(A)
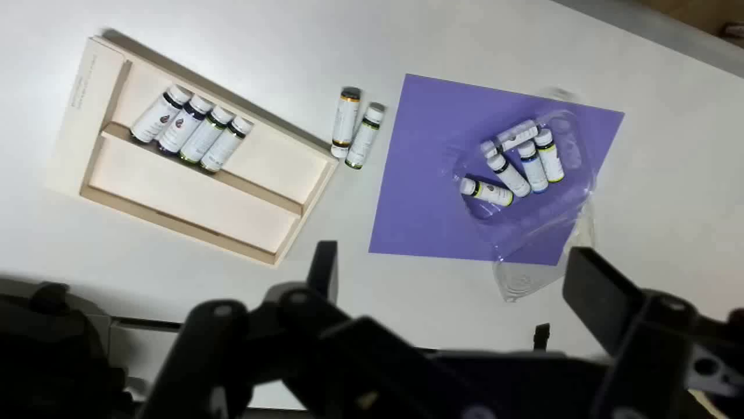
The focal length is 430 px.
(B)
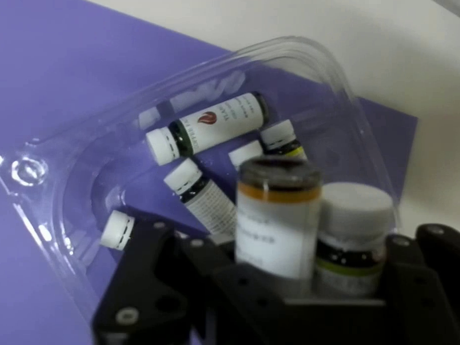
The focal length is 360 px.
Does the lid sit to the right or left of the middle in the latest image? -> left
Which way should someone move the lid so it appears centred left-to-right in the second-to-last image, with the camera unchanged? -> left
